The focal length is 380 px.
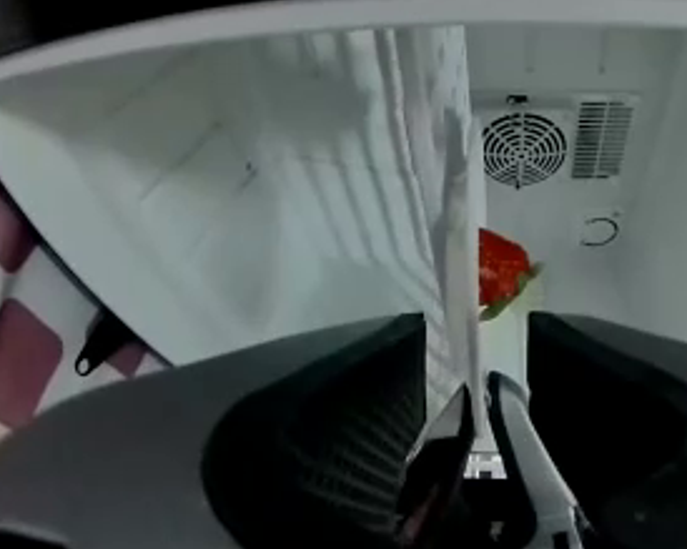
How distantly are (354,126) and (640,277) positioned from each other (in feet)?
1.068

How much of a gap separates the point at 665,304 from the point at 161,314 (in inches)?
15.91

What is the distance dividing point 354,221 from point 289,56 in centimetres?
19.7

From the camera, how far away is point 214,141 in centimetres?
31.2

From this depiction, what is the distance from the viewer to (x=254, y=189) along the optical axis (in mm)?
374

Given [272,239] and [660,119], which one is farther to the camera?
[272,239]

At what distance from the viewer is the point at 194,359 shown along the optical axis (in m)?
0.324

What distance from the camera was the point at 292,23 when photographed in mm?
63

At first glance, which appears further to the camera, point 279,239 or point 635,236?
point 279,239

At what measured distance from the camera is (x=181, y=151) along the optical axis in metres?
0.282

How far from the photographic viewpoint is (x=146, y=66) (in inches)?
9.11

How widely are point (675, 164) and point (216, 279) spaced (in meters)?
0.393

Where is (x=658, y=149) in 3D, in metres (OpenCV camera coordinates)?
(0.264, -0.091, 0.236)

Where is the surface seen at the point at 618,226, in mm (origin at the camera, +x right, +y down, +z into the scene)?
(278, -32, 326)

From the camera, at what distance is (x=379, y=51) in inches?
10.17

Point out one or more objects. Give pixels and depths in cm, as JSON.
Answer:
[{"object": "round fan grille", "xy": [530, 154], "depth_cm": 27.5}]

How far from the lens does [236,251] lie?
360 millimetres

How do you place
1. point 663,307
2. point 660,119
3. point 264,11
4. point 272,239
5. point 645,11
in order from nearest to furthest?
point 645,11 < point 264,11 < point 660,119 < point 663,307 < point 272,239
